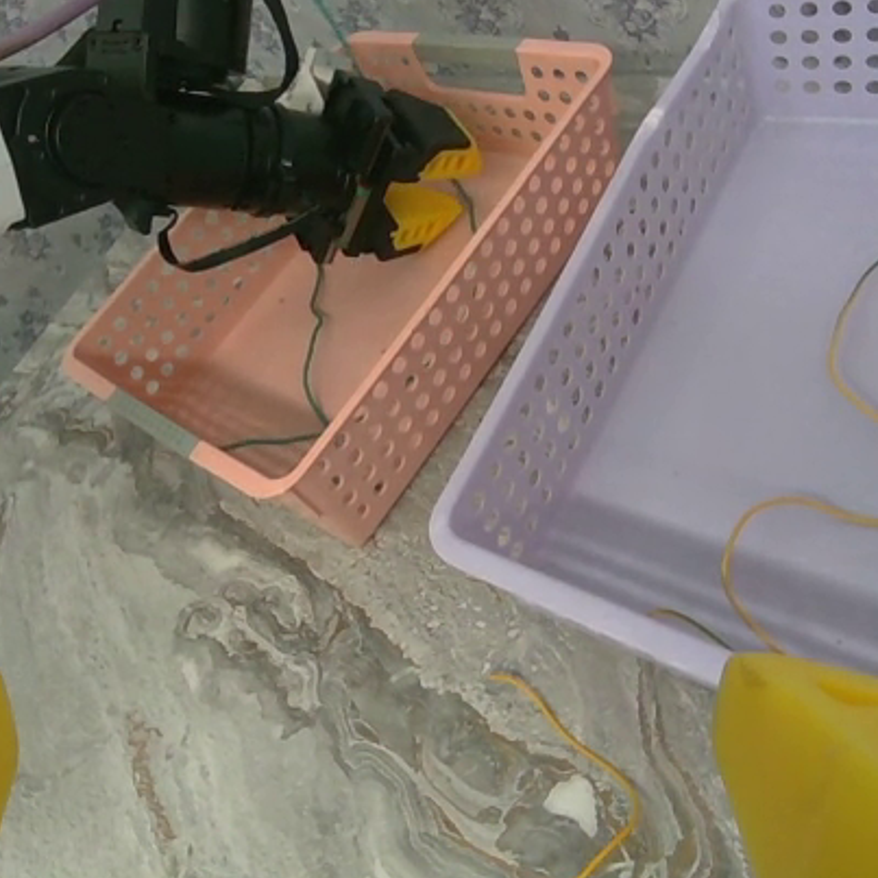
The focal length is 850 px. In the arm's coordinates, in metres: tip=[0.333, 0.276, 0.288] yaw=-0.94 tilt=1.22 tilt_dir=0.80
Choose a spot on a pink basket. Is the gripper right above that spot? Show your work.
Pink basket: pixel (373, 489)
Spot straight below the gripper: below the image
Gap right in the image ≈ -0.097 m
Gap up in the image ≈ 0.202 m
Image right, in the arm's axes = (cos(yaw), sin(yaw)) = (cos(-0.94), sin(-0.94)) = (0.590, -0.808)
Image up, in the arm's axes = (-sin(yaw), cos(yaw)) = (0.808, 0.590)
Move = gap right × image right + gap up × image up = -0.097 × (0.590, -0.808) + 0.202 × (0.808, 0.590) = (0.106, 0.198) m
New position = tip + move = (0.333, 0.276) + (0.106, 0.198) = (0.439, 0.474) m
Distance to move = √(0.106² + 0.198²) = 0.225 m
Lined up (within 0.02 m)? 0.225 ≥ 0.02, so no
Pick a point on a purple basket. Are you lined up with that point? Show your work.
Purple basket: pixel (569, 401)
Spot straight below the gripper: below the image
Gap right in the image ≈ 0.005 m
Gap up in the image ≈ 0.208 m
Image right, in the arm's axes = (cos(yaw), sin(yaw)) = (cos(-0.94), sin(-0.94)) = (0.590, -0.808)
Image up, in the arm's axes = (-sin(yaw), cos(yaw)) = (0.808, 0.590)
Move = gap right × image right + gap up × image up = 0.005 × (0.590, -0.808) + 0.208 × (0.808, 0.590) = (0.171, 0.119) m
New position = tip + move = (0.333, 0.276) + (0.171, 0.119) = (0.504, 0.395) m
Distance to move = √(0.171² + 0.119²) = 0.208 m
Lined up (within 0.02 m)? 0.208 ≥ 0.02, so no
